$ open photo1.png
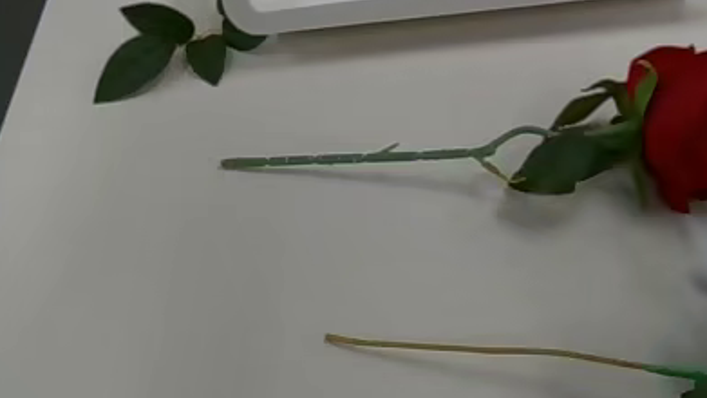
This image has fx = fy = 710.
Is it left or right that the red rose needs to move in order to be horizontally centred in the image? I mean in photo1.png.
Left.
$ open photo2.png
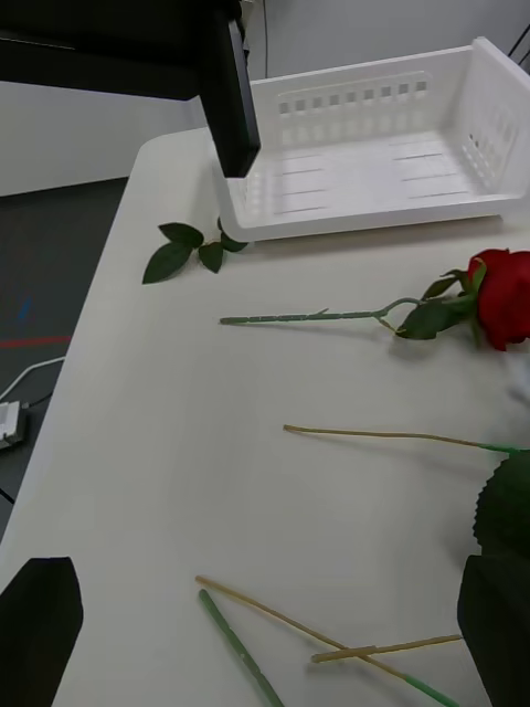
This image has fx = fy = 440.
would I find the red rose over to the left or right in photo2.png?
Right.
